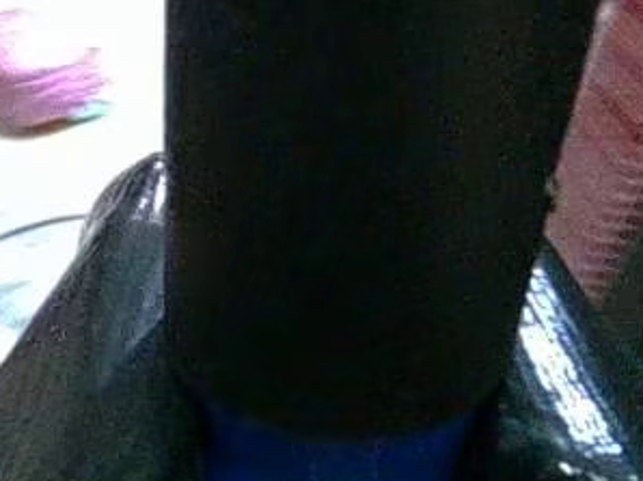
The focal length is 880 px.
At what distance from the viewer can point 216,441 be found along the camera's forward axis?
6.2 cm

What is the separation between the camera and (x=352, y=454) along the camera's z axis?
0.063 metres

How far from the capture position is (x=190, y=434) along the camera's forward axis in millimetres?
61

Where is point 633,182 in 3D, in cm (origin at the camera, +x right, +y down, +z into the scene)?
(31.3, -6.2, 93.2)

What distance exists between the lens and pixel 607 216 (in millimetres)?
970

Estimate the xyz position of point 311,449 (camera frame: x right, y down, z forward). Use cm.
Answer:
(-0.1, 1.4, 6.2)

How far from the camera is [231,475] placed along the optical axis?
2.51 inches

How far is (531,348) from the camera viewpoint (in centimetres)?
6.6

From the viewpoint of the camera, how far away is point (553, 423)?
63 millimetres

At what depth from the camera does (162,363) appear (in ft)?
0.202

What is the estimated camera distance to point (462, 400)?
0.063 m
